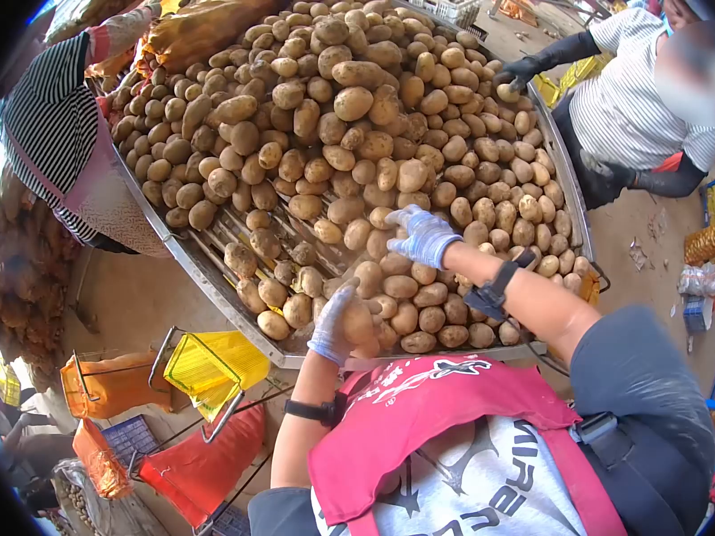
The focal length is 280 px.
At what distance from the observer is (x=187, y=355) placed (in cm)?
67.2

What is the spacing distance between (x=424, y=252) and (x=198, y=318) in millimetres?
1487

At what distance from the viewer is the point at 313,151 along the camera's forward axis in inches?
20.84

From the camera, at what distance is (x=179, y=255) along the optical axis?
1.616 feet

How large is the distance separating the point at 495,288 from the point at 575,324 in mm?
120

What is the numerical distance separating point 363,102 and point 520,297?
1.318ft

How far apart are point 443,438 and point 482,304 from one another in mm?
244

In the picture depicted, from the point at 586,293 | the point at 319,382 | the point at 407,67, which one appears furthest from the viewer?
the point at 586,293

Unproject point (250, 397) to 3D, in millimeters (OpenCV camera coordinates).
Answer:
(-585, 692, 1280)

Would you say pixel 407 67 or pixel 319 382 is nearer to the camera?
pixel 319 382

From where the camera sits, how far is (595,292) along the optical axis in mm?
597

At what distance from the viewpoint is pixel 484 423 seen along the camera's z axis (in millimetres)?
170

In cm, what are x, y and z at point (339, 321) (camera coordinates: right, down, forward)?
(-2.7, 7.6, 38.7)

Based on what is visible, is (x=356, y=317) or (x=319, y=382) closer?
(x=319, y=382)

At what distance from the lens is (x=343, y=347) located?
39.7cm

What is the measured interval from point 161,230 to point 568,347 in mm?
758

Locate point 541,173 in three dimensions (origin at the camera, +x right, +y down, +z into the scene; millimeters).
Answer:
(442, -232, 528)

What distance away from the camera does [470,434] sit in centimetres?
16.9

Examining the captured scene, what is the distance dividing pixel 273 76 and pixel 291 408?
2.000 feet

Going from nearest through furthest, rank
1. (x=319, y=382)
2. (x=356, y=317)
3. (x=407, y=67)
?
(x=319, y=382) < (x=356, y=317) < (x=407, y=67)

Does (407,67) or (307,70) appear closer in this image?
(307,70)

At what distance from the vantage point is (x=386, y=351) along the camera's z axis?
1.639ft

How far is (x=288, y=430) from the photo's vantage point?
31.8 cm
